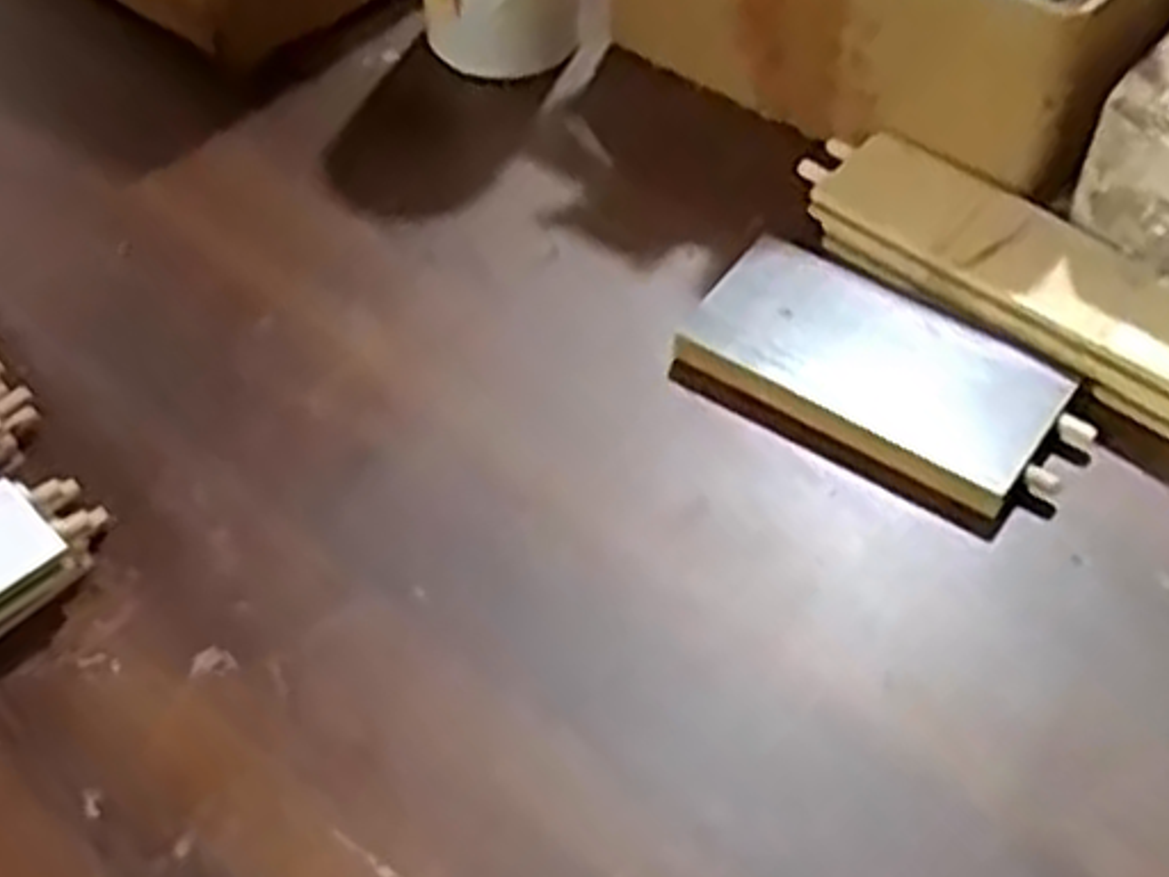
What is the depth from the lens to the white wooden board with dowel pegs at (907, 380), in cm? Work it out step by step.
Edges: (728, 271), (1086, 450)
Real size across the view ~ 17.2 cm
Size in pixels = sqrt((1086 - 728)**2 + (450 - 271)**2) = 400 px
Focal length ~ 1530 px
Distance = focal length * real size / size in pixels = 1530 * 17.2 / 400 = 65.8 cm
